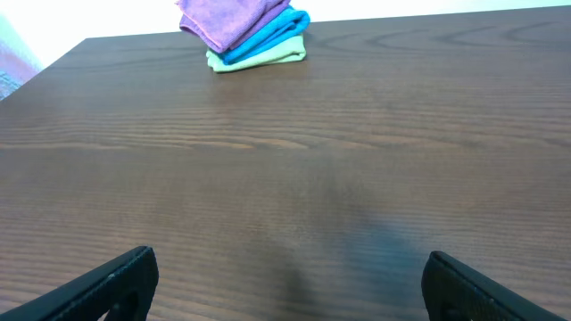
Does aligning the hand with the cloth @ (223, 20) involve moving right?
no
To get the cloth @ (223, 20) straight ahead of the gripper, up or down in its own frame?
Up.
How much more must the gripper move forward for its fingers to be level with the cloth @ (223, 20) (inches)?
Approximately 15.2 in.
